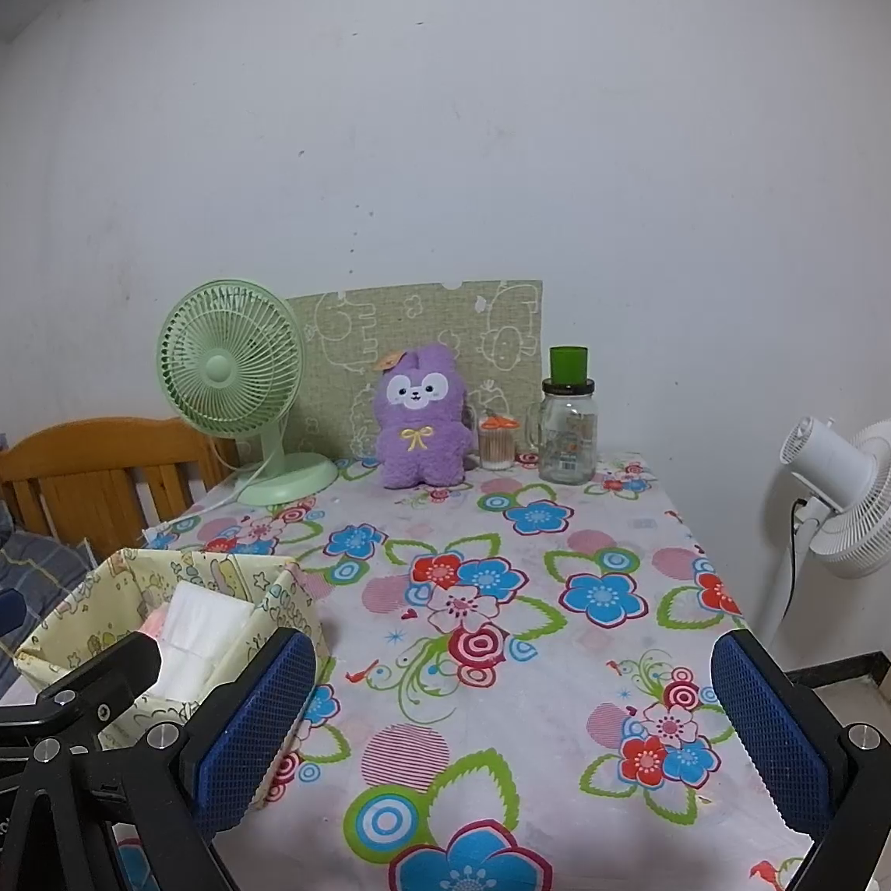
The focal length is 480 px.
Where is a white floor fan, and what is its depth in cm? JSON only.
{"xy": [872, 484], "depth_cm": 61.9}
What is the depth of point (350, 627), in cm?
40.5
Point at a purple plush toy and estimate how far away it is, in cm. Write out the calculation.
Position in the image: (418, 403)
Edges: (376, 419), (461, 413)
Size in the image = √((461 - 376)² + (419 - 413)²) = 85 px
True size ≈ 12.9 cm
Distance from the camera = focal length · true size / size in the image = 480 · 12.9 / 85 = 72.8 cm
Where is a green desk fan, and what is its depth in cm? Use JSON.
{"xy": [227, 347], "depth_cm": 51.5}
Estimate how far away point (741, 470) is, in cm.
84.1
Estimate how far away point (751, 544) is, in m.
0.905
